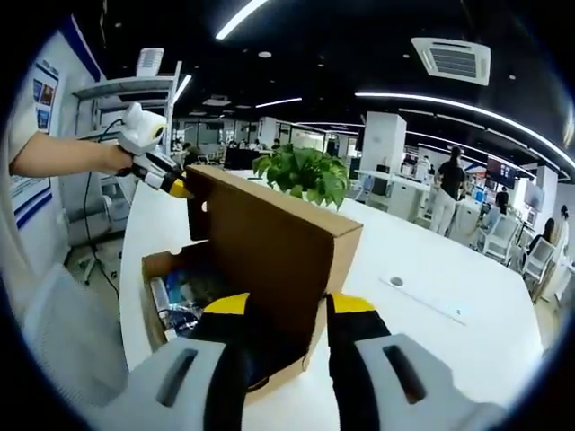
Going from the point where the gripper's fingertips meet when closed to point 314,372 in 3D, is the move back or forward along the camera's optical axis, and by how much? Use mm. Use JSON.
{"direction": "forward", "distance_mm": 78}

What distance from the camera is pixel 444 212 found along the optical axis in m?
1.912

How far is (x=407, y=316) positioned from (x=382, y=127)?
18.621 ft

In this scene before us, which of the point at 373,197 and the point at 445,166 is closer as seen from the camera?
the point at 445,166

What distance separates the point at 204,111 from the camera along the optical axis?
529.9 cm

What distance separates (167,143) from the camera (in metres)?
1.670

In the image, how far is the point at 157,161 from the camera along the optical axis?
0.912 feet

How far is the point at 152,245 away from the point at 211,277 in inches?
11.31

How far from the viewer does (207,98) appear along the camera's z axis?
15.694ft

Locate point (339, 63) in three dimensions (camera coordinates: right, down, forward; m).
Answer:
(0.915, -2.687, 2.543)

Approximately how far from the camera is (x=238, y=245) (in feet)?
0.808

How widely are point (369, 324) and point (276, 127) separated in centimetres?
631.4

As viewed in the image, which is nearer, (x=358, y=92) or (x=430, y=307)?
(x=430, y=307)

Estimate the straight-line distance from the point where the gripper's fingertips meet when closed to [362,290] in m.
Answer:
0.337

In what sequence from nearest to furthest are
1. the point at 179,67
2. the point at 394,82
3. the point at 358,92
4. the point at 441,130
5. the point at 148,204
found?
1. the point at 148,204
2. the point at 179,67
3. the point at 394,82
4. the point at 358,92
5. the point at 441,130

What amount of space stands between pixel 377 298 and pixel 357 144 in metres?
5.965

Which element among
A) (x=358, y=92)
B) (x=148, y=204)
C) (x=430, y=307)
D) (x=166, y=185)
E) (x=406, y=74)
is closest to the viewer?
(x=166, y=185)

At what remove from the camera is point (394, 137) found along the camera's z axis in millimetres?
4437

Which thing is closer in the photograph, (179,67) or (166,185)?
(166,185)

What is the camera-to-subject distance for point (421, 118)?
3968 mm

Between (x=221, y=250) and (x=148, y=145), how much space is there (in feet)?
0.734

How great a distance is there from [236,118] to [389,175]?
5.061 metres

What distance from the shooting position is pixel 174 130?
16.574 feet

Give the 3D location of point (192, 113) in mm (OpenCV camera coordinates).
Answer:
(-3203, -3307, 5139)

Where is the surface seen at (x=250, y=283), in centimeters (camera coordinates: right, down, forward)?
(-5.3, 9.8, 24.5)

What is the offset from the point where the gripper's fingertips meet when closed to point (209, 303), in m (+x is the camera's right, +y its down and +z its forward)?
(-0.143, 0.098, 0.145)

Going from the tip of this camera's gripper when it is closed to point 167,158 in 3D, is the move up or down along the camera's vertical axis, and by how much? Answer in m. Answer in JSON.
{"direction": "up", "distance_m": 0.158}
